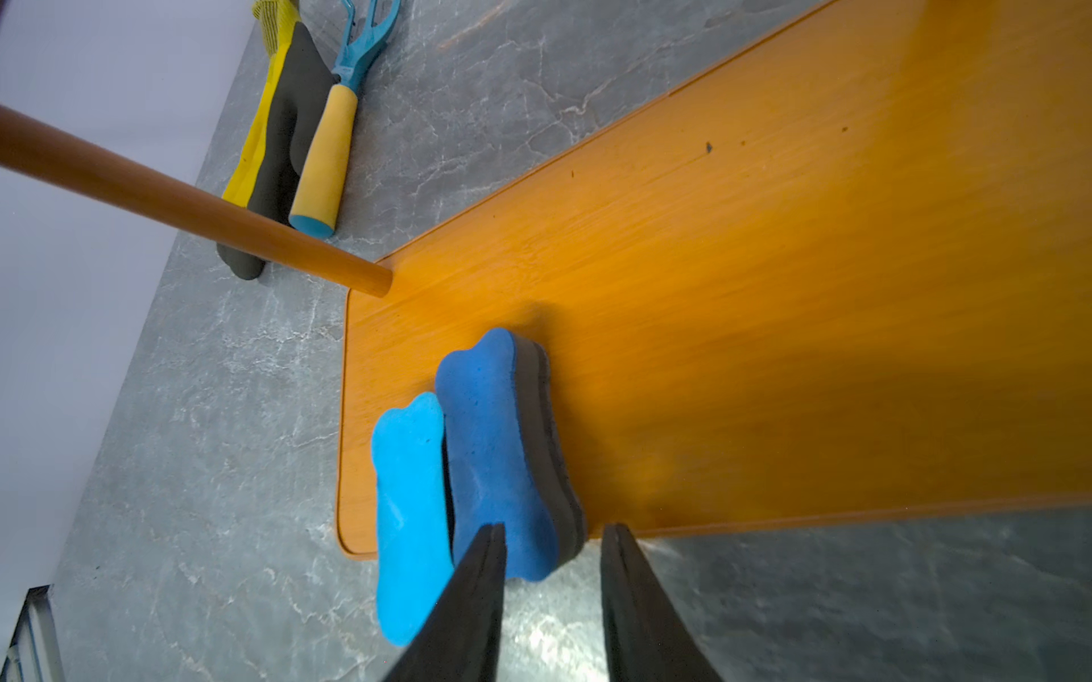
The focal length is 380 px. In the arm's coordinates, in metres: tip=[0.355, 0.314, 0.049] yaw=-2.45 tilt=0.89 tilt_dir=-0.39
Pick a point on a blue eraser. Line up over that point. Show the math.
Blue eraser: at (506, 462)
Where the gripper would land: (575, 540)
Offset right in the picture: about -0.018 m
Offset up in the picture: about 0.019 m
Picture right, in the arm's axes = (cos(yaw), sin(yaw)) = (cos(-2.45), sin(-2.45)) = (-0.770, -0.638)
Picture up, in the arm's axes = (-sin(yaw), cos(yaw)) = (0.638, -0.770)
Move = offset right * picture right + offset up * picture up = -0.018 * (-0.770, -0.638) + 0.019 * (0.638, -0.770) = (0.026, -0.003) m
Target = tip + move = (0.355, 0.314) + (0.026, -0.003) = (0.381, 0.311) m
Length of the move = sqrt(0.026^2 + (-0.003)^2) = 0.026 m
Lined up before moving (within 0.02 m)? 0.026 >= 0.02, so no
